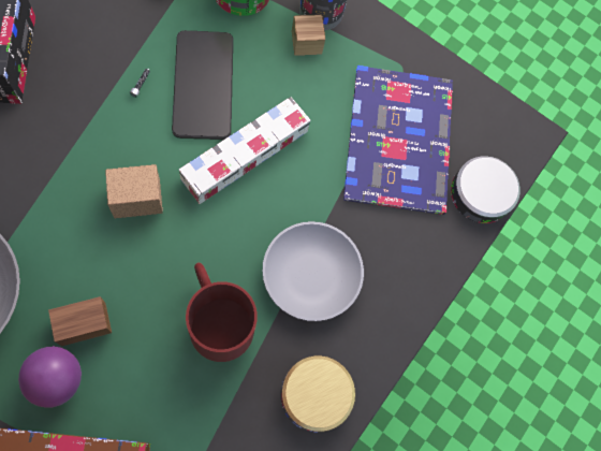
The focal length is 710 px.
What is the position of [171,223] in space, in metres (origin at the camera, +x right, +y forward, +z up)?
(-0.164, 0.896, 0.002)

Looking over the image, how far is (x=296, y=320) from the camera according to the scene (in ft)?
2.872

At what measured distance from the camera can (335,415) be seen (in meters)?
0.811

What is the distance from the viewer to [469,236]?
3.059 feet

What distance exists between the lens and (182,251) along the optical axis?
887 millimetres

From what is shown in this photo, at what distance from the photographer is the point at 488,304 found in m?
1.566

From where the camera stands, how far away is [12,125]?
91.6 cm

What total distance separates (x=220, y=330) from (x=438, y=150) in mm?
376

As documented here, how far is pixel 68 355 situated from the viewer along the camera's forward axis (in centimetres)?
78.8

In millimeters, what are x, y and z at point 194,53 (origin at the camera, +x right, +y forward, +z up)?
(-145, 965, 236)

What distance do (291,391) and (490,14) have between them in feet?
4.347

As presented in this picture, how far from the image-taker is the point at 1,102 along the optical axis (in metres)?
0.922

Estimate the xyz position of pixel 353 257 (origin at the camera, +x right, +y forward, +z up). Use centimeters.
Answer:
(6.7, 88.7, -4.0)

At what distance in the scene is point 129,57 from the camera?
962 mm
